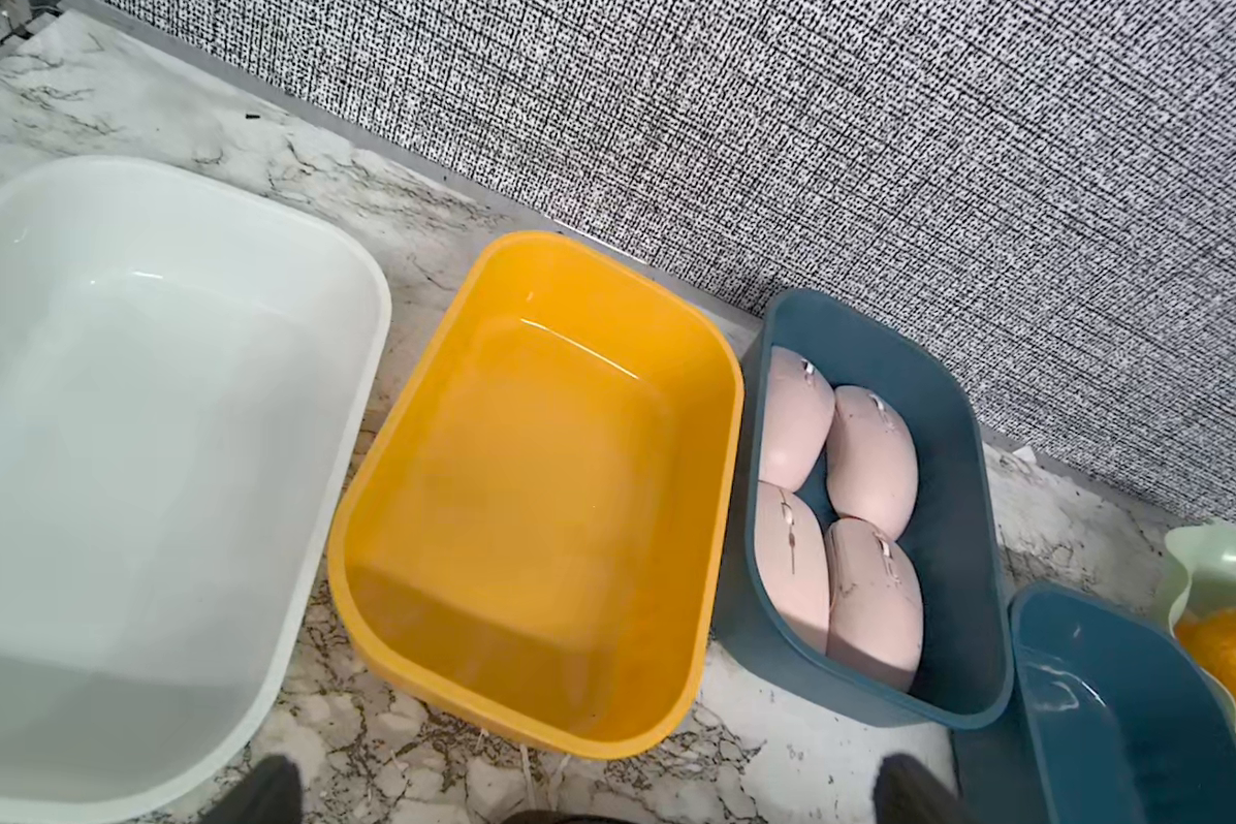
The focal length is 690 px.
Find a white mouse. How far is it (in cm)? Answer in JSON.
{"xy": [874, 457], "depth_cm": 43.5}
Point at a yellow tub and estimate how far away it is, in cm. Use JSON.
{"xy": [529, 523], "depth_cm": 36.1}
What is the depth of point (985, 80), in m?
0.41
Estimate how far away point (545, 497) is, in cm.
37.2
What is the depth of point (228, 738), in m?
0.21
